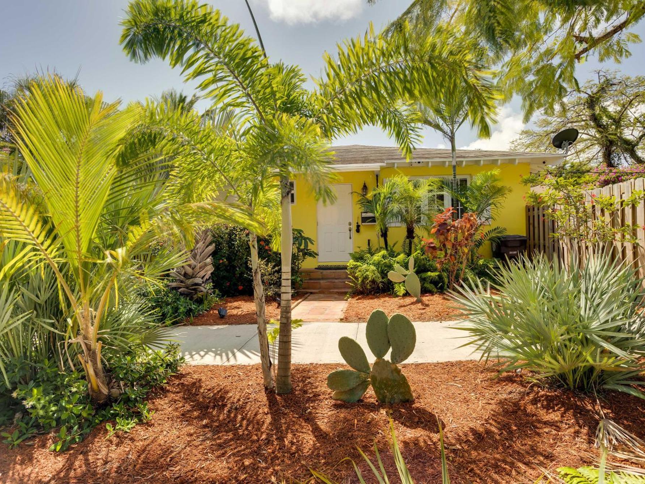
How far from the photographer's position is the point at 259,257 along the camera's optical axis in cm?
980

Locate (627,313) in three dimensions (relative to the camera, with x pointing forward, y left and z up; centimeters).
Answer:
(287, -252, -59)

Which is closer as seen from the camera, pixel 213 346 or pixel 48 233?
pixel 48 233

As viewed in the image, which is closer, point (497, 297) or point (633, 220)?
point (497, 297)

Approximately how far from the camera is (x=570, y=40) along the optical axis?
5120 mm

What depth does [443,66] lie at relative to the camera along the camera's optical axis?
2.85 metres

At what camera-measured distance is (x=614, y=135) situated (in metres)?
15.3

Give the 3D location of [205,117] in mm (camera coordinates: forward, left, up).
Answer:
(3931, 1265, 1353)

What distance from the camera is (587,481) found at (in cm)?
169

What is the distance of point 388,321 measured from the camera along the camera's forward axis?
10.1 feet

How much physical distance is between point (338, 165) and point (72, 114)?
8.44m

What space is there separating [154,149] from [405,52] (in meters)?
2.28

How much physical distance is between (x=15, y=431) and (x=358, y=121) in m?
3.55

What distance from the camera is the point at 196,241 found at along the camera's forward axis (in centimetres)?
759

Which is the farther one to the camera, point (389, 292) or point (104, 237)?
point (389, 292)

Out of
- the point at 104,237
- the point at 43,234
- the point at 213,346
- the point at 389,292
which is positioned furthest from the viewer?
the point at 389,292

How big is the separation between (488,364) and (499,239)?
7282mm

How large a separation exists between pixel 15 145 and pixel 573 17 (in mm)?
6806

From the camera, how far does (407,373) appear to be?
3.62 metres

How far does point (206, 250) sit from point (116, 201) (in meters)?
4.82

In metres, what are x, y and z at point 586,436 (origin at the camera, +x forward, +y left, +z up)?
(2.33, -1.76, -1.30)

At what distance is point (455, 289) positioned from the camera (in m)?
7.62

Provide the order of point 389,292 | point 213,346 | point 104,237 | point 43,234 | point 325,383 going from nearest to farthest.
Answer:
point 43,234 < point 104,237 < point 325,383 < point 213,346 < point 389,292
